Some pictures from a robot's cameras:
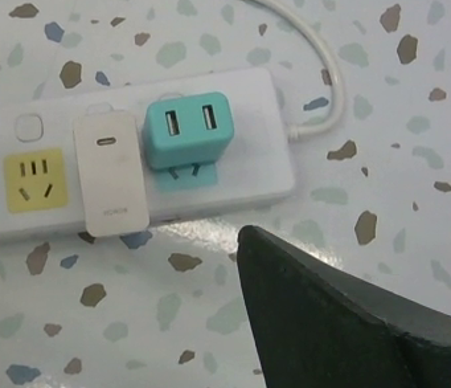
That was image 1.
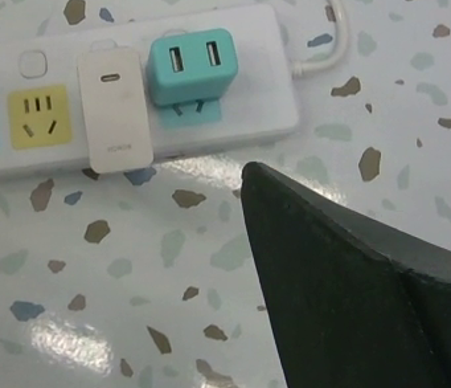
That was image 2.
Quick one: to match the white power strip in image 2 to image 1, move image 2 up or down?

down

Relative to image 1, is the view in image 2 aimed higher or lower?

lower

